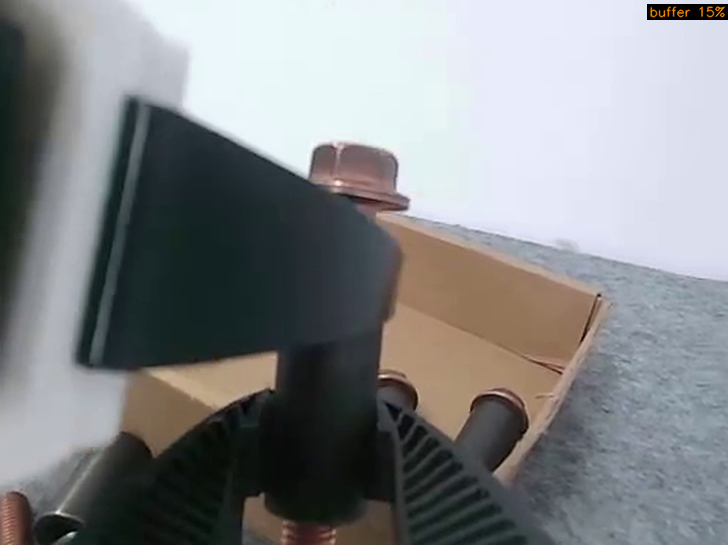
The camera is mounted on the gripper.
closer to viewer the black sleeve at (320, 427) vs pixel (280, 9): black sleeve at (320, 427)
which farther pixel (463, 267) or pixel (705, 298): pixel (705, 298)
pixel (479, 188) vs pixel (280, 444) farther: pixel (479, 188)
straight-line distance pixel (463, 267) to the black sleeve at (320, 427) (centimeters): 21.1
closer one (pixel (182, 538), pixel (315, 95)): pixel (182, 538)
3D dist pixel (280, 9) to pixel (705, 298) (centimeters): 32.3
